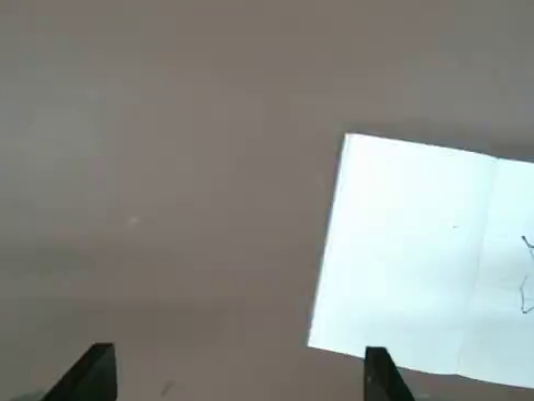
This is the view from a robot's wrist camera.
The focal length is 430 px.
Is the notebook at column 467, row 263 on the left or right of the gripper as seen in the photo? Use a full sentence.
The lateral correction needed for the notebook at column 467, row 263 is to the right.

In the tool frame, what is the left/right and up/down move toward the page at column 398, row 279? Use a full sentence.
The alignment correction needed for the page at column 398, row 279 in gripper coordinates is 0.131m to the right and 0.042m down.

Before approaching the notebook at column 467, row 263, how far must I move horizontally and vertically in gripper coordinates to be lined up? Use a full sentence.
The in-plane displacement from the gripper axis to the notebook at column 467, row 263 amounts to 0.195m to the right and 0.026m down.

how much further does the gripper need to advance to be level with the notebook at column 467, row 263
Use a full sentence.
The fingertips would draw level with the notebook at column 467, row 263 after a forward move of 0.243m.

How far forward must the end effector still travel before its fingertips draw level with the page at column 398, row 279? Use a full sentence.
In the gripper's forward direction, the gap from the tips to the page at column 398, row 279 measures 0.247m.

